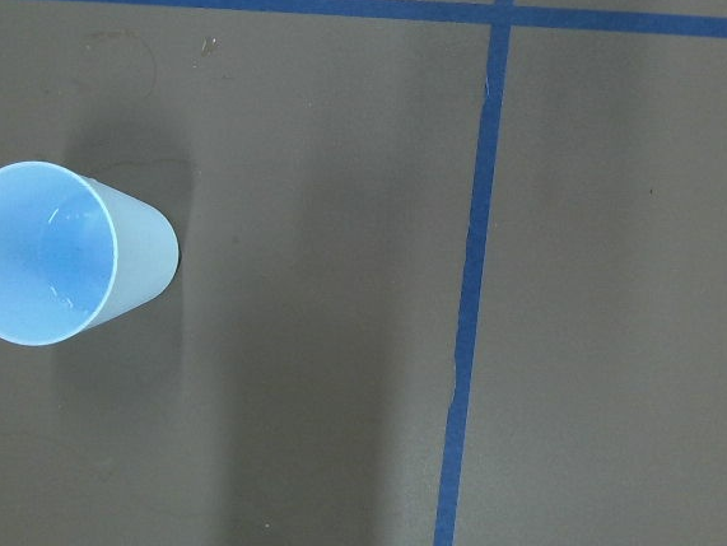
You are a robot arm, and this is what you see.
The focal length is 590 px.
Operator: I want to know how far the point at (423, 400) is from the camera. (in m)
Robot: Estimated at 0.311m.
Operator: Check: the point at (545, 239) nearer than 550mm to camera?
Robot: yep
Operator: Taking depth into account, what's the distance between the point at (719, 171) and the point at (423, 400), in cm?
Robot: I'd say 18.8cm.
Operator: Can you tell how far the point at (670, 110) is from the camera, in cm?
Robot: Maybe 29.0cm.
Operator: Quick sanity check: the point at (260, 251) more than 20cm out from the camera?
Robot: yep
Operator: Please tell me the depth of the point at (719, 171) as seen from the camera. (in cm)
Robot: It's about 28.9cm away.
